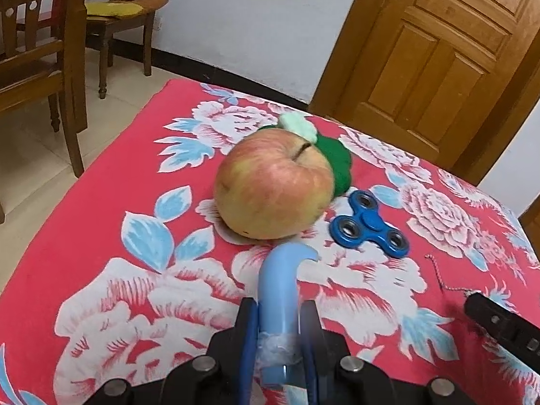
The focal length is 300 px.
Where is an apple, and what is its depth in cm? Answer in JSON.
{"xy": [273, 185], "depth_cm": 15.4}
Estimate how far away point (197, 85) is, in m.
0.33
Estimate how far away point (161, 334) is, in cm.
13.9
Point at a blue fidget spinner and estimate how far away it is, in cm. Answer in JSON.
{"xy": [361, 227], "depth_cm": 22.8}
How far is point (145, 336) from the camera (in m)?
0.14
